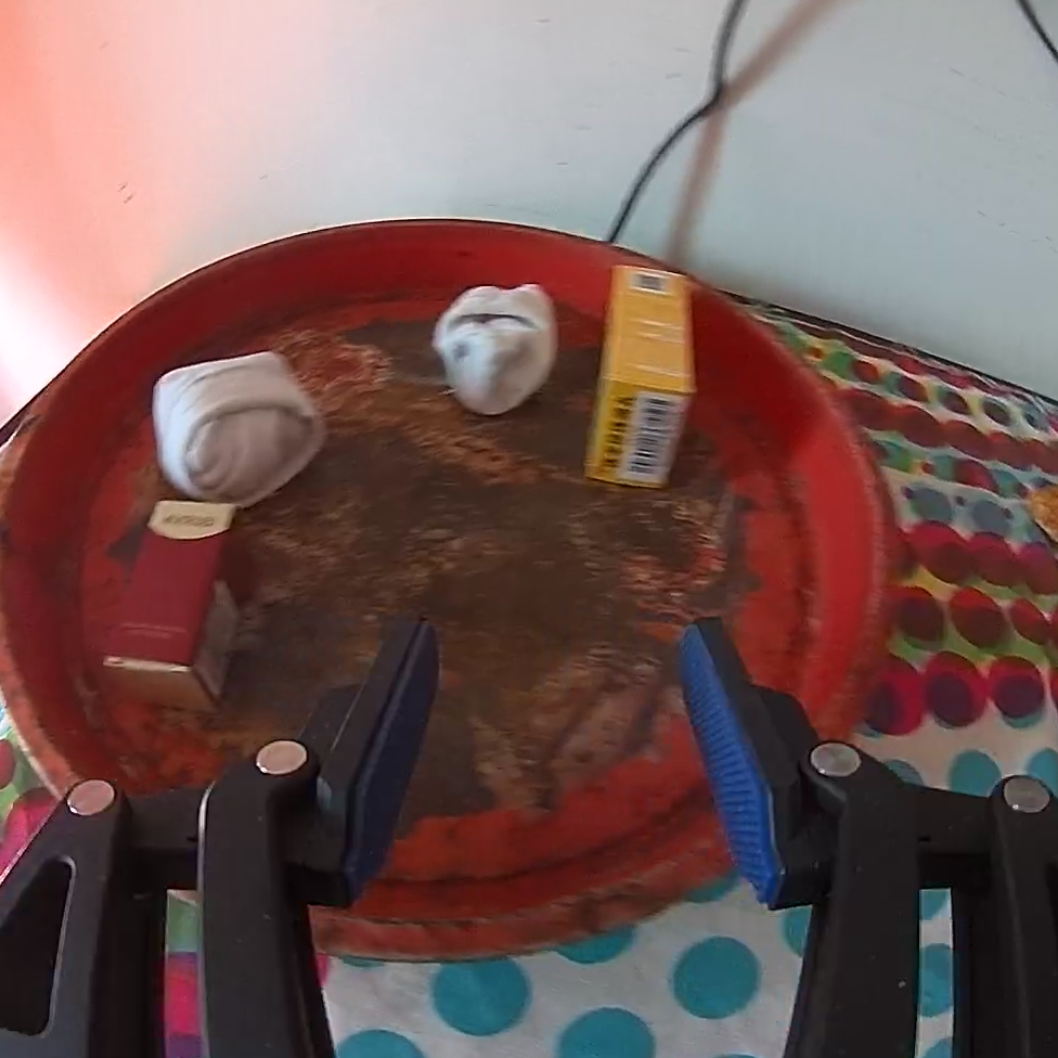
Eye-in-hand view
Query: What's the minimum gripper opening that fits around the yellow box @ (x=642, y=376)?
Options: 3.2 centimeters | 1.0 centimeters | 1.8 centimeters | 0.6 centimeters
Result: 3.2 centimeters
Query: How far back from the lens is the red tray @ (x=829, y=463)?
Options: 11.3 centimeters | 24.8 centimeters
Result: 24.8 centimeters
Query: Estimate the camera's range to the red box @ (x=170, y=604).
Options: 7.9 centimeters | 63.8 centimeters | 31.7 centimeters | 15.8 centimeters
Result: 15.8 centimeters
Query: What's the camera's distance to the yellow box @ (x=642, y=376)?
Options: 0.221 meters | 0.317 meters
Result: 0.221 meters
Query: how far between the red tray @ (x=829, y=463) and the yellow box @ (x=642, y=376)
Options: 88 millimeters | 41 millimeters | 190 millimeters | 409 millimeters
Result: 88 millimeters
